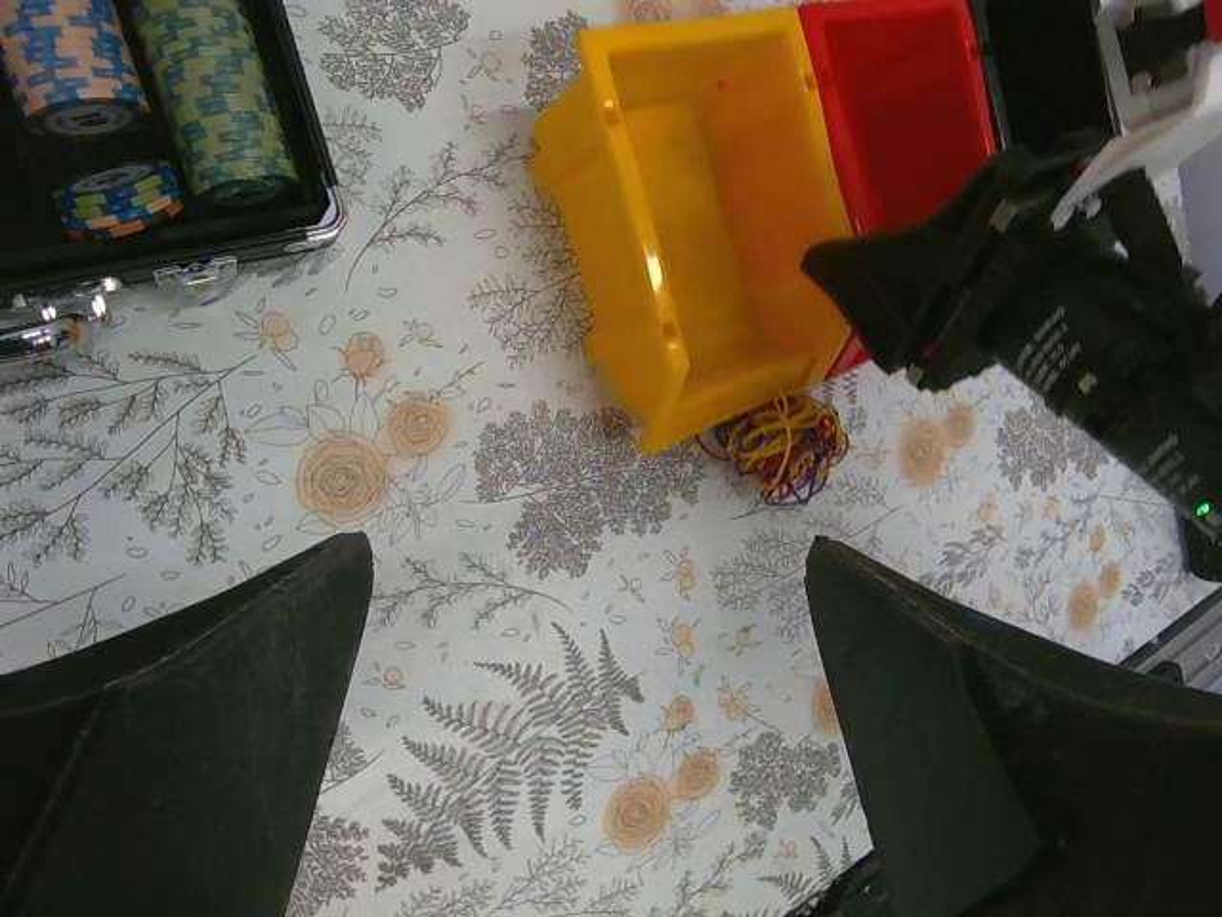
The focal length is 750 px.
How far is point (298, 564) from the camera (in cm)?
12.2
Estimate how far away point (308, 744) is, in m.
0.12
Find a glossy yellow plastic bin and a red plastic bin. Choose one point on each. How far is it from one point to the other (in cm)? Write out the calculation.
Glossy yellow plastic bin: at (684, 157), depth ≈ 40.3 cm
Red plastic bin: at (898, 62), depth ≈ 42.3 cm
Difference across the image ≈ 14.1 cm
Depth difference = 42.3 - 40.3 = 2.0 cm
Distance = √(difference across the image² + depth difference²) = √(14.1² + 2.0²) = 14.2 cm
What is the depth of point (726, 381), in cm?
37.7
